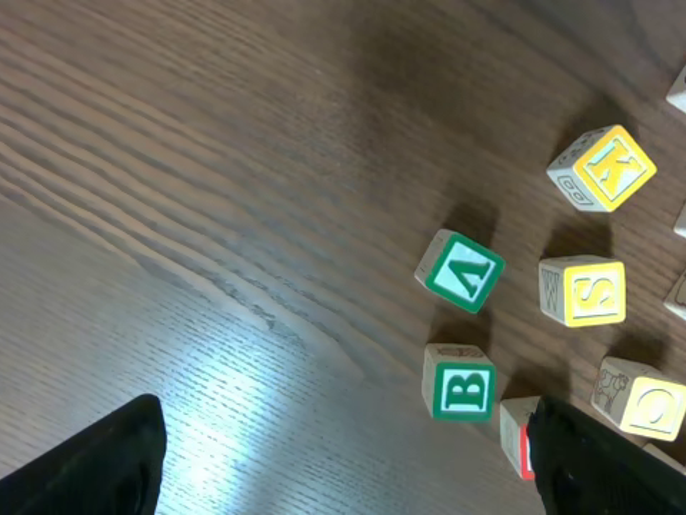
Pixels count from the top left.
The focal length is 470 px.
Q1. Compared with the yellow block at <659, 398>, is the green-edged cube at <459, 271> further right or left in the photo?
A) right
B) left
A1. B

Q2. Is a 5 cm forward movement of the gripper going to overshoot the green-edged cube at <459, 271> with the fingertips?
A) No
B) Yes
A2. A

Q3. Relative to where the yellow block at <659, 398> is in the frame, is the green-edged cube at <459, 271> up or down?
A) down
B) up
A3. B

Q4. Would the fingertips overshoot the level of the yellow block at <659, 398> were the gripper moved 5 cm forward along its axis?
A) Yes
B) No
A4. B

